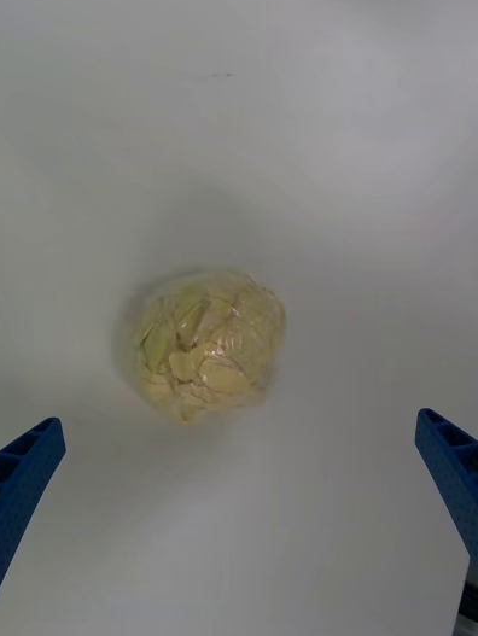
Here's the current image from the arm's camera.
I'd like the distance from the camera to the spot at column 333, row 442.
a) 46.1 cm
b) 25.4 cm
b) 25.4 cm
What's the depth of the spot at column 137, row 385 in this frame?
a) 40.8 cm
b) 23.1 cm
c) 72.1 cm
b) 23.1 cm
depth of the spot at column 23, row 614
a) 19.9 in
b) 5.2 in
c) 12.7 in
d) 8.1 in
d) 8.1 in
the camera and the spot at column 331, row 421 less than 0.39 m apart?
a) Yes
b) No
a) Yes
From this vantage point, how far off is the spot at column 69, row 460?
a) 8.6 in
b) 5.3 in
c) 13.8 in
a) 8.6 in
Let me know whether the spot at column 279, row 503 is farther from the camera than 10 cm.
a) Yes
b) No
a) Yes
